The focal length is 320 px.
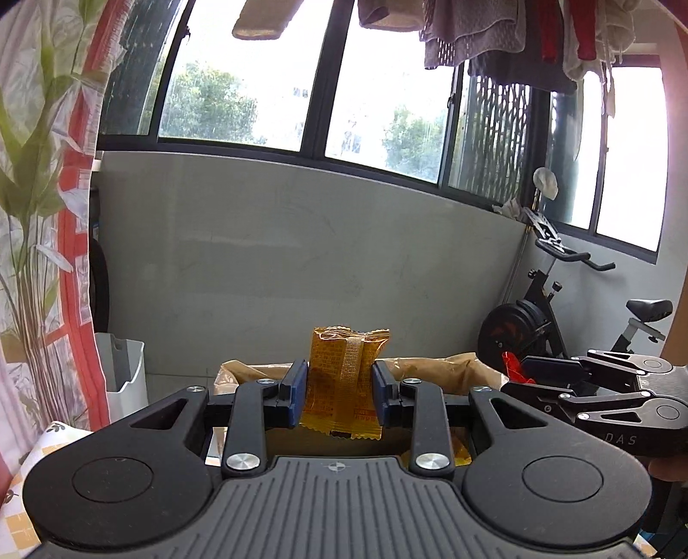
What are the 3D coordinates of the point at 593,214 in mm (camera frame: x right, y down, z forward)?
(1504, -448, 1408)

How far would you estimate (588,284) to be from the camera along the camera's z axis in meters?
1.34

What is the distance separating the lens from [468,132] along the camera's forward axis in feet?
5.44

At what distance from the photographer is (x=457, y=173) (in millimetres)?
1689

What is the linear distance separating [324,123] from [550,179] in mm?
1416

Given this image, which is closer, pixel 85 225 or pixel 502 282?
pixel 85 225

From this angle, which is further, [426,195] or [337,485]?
[426,195]

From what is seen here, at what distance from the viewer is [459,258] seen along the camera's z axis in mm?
1651

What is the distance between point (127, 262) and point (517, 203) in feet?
6.96

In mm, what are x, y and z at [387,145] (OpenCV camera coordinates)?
(254, -736, 1494)

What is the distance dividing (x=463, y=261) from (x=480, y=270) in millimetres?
152

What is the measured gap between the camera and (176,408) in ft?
0.28

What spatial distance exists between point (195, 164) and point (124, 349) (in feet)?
2.44

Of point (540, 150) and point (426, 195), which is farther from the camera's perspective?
point (540, 150)

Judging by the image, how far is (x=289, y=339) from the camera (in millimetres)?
1479

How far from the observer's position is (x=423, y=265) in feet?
5.23

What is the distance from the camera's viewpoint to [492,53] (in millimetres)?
982

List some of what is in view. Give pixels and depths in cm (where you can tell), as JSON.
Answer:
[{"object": "brown cardboard box", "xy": [447, 370], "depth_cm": 36.7}, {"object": "orange-yellow snack packet", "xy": [346, 379], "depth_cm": 13.3}, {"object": "white bin", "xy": [123, 379]}, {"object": "red pouch", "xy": [512, 361]}, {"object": "exercise bike", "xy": [541, 298], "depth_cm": 138.1}]
